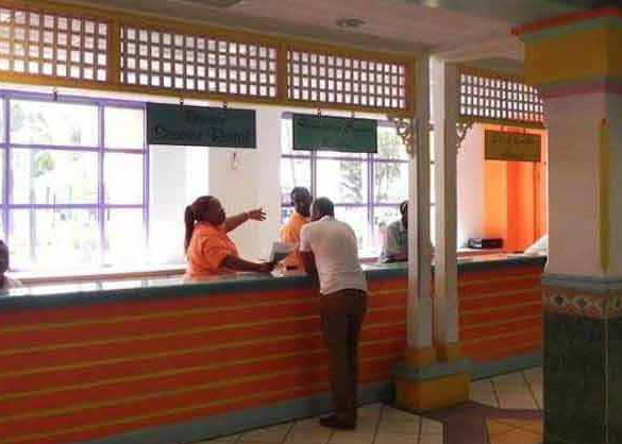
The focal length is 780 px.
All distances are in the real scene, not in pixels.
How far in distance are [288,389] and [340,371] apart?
0.47 metres

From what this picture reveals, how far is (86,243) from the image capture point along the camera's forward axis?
9.06m

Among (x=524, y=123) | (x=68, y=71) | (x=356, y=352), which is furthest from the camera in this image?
(x=524, y=123)

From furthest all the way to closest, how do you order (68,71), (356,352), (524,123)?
(524,123), (356,352), (68,71)

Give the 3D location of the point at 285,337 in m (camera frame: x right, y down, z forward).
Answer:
(-0.17, 0.78, 5.27)

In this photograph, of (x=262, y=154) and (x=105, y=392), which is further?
(x=262, y=154)

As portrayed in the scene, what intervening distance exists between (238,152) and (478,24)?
4.33 metres

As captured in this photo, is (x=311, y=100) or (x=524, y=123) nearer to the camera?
(x=311, y=100)

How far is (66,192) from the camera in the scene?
894cm

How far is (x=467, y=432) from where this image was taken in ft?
16.3

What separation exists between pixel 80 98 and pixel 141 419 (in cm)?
530

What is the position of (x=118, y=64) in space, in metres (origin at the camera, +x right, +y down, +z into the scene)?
(-1.08, -0.89, 4.39)

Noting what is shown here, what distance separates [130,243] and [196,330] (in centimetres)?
463

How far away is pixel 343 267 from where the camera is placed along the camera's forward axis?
4981 millimetres

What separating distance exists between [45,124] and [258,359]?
4944mm

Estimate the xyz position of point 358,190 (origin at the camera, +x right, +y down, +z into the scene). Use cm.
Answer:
(67, -44, 1094)

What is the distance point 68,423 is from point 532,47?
342 centimetres

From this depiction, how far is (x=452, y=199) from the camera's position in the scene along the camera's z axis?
5.77 meters

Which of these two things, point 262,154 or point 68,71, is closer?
point 68,71

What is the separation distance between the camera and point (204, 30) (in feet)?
15.4

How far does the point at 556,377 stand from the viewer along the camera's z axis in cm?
446

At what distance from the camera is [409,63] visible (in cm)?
569

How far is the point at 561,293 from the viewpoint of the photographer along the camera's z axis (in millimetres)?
4414
